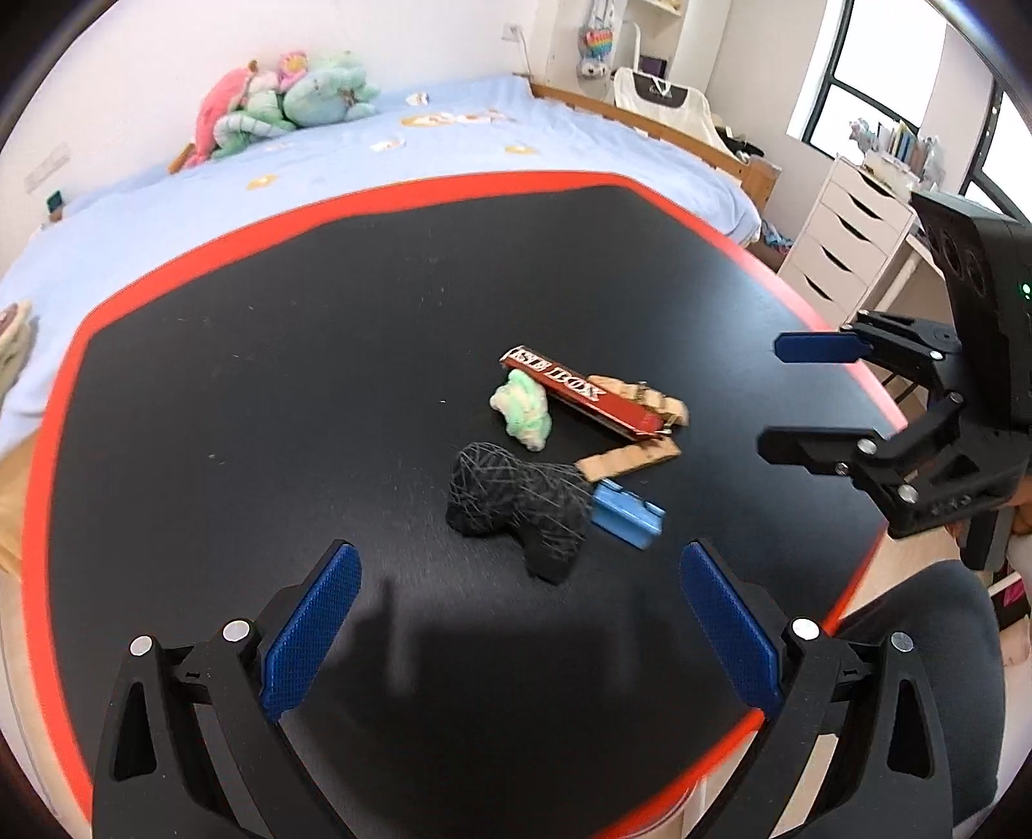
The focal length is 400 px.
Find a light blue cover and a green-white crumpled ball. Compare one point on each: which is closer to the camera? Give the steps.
Light blue cover: pixel (452, 142), depth: about 67.4 cm
Green-white crumpled ball: pixel (524, 408), depth: about 18.3 cm
Comparison: 18.3 < 67.4
Answer: green-white crumpled ball
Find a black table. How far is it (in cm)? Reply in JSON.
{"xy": [258, 388], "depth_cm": 18.8}
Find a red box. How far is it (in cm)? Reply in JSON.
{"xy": [581, 394], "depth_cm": 19.0}
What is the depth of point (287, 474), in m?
0.16
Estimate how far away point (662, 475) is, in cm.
19.0
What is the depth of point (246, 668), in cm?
5.5
